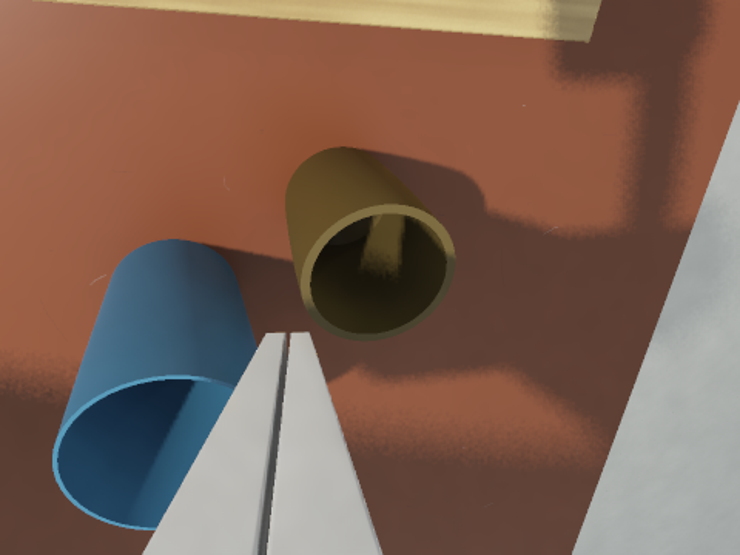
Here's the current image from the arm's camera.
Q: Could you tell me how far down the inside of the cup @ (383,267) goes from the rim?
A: 2.0 in.
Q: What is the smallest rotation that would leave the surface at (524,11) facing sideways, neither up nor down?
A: 90°.
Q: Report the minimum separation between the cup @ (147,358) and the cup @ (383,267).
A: 0.8 in.
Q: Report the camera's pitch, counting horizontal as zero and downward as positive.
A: 54°.
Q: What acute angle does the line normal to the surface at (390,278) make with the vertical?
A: 87°.
